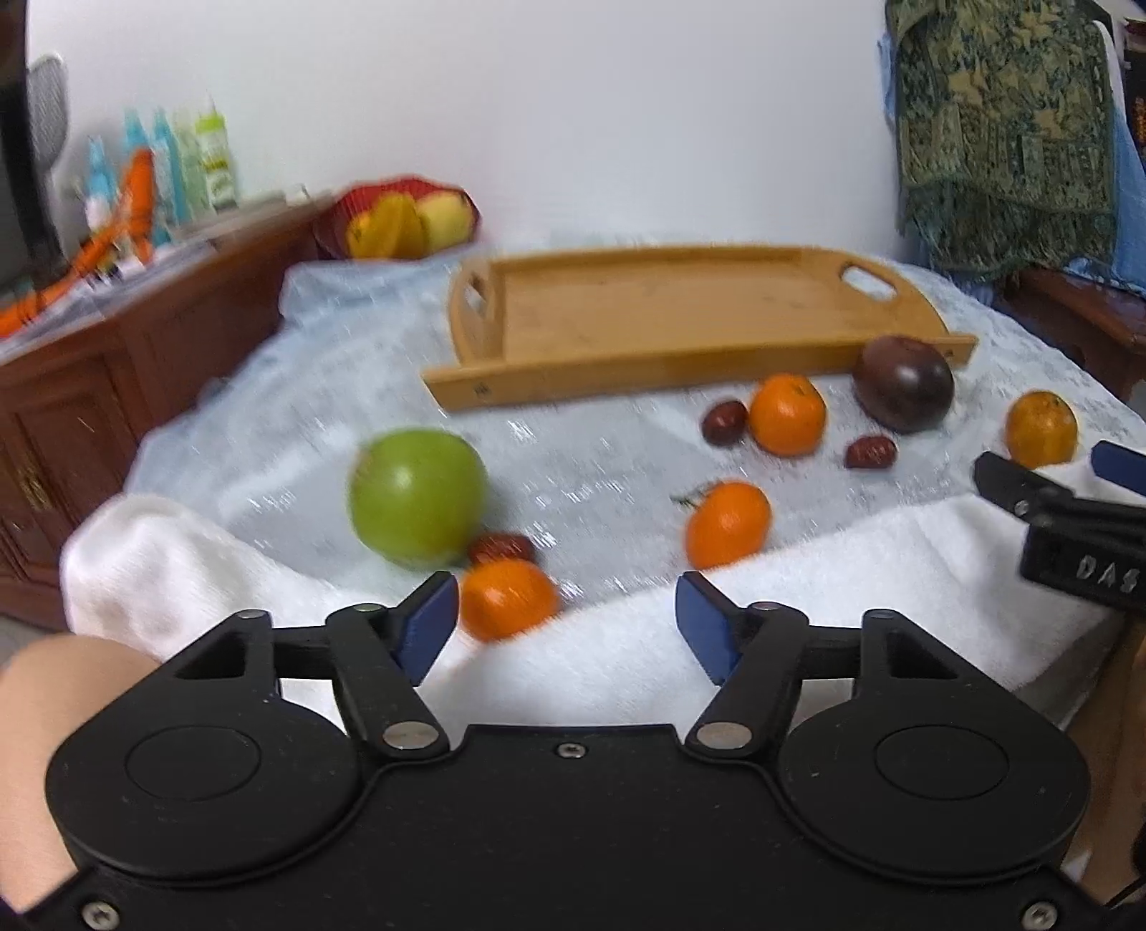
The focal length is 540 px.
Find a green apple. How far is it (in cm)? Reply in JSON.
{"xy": [415, 483], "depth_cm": 19.1}
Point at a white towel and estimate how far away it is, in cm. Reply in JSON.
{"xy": [152, 576], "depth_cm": 16.0}
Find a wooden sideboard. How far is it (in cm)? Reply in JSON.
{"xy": [177, 341], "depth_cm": 36.7}
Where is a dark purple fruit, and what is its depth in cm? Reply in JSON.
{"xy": [904, 386], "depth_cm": 25.3}
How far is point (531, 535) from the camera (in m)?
0.23
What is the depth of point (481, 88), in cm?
65.7
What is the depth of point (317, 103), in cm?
64.4
